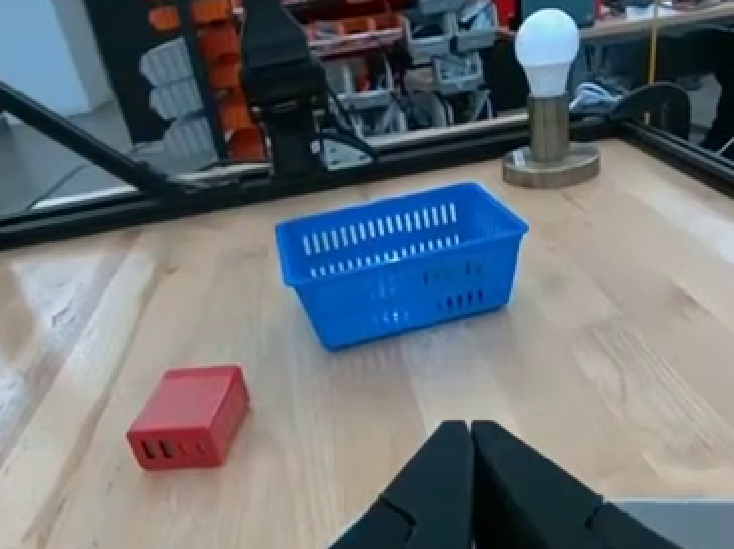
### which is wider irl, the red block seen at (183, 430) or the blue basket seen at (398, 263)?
the blue basket

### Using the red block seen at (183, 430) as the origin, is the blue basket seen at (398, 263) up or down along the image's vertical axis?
up

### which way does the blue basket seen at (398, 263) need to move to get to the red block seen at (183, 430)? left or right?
left

